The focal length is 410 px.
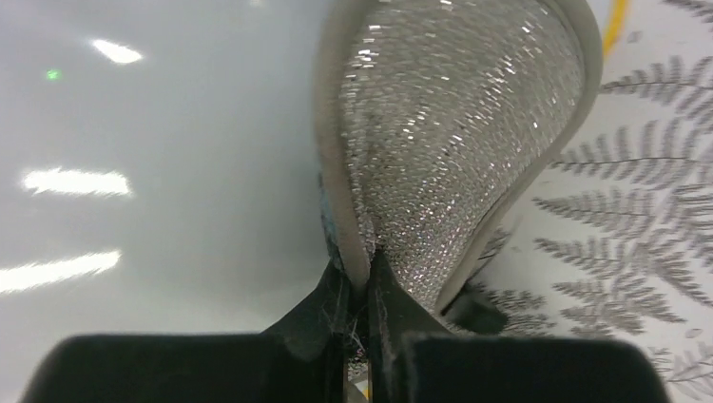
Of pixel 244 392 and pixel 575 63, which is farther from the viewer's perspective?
pixel 575 63

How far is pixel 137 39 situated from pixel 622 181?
0.256 m

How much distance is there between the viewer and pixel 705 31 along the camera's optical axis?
0.492ft

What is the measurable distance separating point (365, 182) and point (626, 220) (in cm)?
11.4

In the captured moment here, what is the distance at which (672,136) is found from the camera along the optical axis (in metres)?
0.156

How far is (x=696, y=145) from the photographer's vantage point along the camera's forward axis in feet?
0.501

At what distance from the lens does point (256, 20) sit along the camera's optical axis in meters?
0.223

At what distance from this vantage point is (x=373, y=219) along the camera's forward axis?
130 mm

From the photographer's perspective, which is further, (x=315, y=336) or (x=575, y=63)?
(x=575, y=63)

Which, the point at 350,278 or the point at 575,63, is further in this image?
the point at 575,63

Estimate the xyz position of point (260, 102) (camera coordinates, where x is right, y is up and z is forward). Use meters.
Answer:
(-0.054, 0.055, 0.231)

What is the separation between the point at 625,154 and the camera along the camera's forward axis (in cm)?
16.3

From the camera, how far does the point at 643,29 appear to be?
15.8 cm

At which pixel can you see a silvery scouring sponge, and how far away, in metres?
(459, 141), 0.137 metres

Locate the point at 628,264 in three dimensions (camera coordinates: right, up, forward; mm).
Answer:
(111, -26, 164)

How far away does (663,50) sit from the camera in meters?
0.156

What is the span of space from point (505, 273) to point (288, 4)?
0.174 meters

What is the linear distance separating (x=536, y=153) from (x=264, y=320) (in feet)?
0.592
